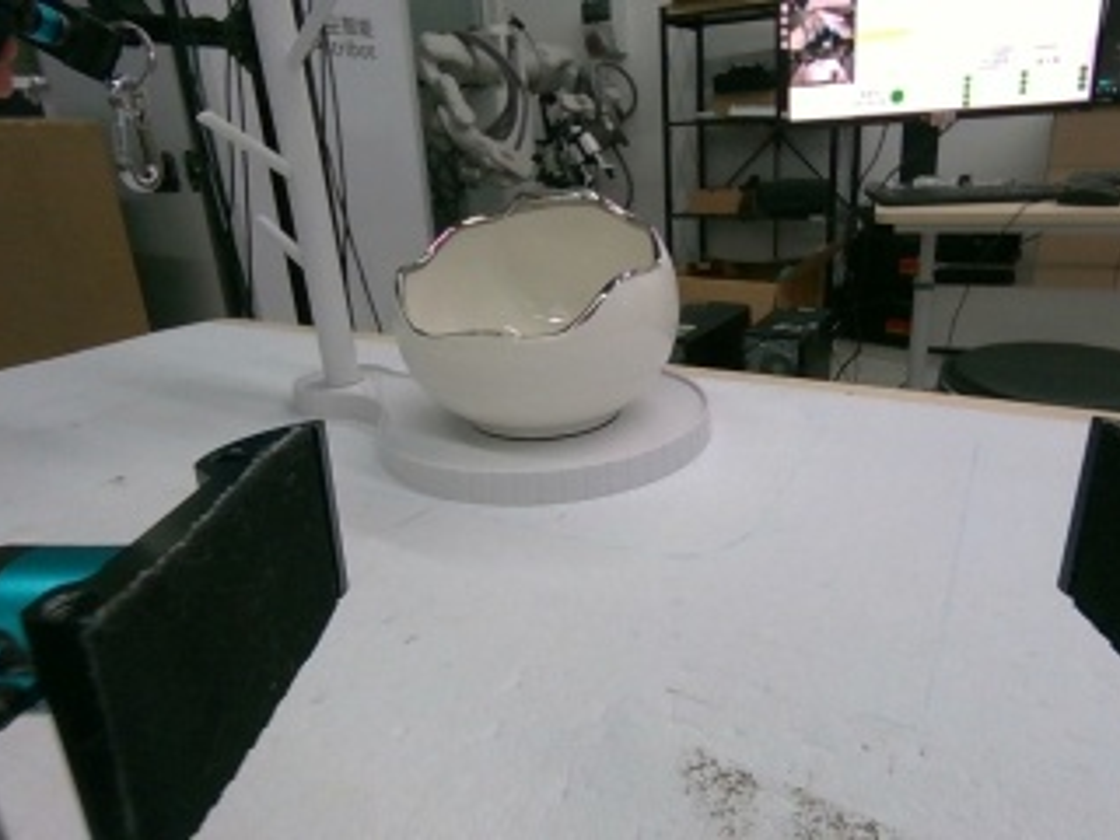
* **depth order the bowl vs the silver carabiner clasp - farther:** The bowl.
* **direct distance the bowl at column 540, row 306–the silver carabiner clasp at column 138, row 155:** 193 mm.
* **the bowl span across:** 127 mm.
